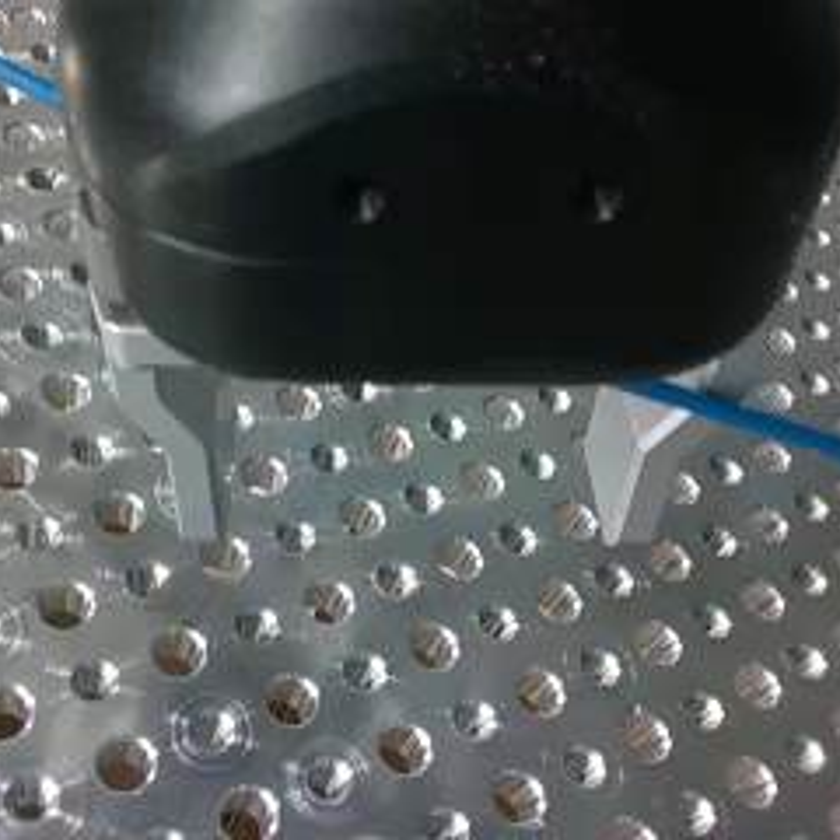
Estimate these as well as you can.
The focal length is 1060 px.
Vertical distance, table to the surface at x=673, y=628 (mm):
0
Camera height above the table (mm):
160
